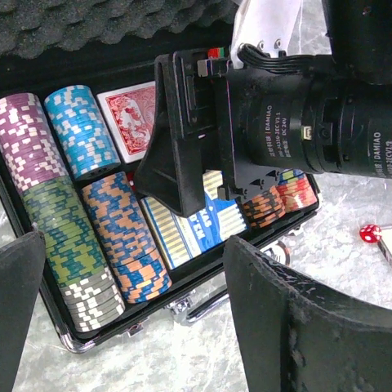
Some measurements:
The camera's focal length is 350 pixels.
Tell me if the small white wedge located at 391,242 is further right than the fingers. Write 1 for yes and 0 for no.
1
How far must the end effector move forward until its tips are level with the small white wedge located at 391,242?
Close to 16.6 cm.
